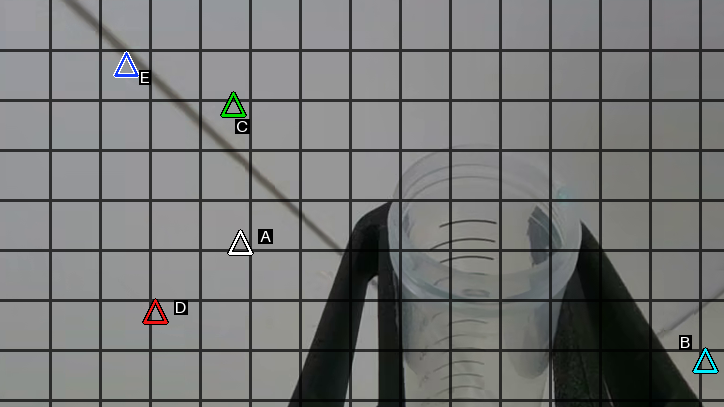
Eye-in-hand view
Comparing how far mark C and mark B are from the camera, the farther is mark B.
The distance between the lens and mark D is 387 mm.
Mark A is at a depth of 375 mm.
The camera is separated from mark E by 315 mm.
